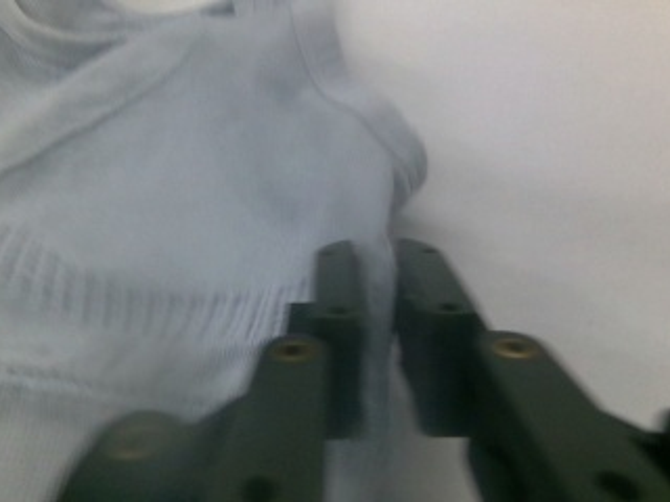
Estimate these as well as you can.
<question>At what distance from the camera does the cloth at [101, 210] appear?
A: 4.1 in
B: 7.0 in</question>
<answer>B: 7.0 in</answer>
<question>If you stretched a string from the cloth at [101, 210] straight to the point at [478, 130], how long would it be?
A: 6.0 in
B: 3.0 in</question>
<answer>A: 6.0 in</answer>
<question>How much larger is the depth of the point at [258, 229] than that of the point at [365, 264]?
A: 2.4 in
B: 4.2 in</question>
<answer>A: 2.4 in</answer>
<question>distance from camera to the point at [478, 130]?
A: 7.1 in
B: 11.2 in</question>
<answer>A: 7.1 in</answer>
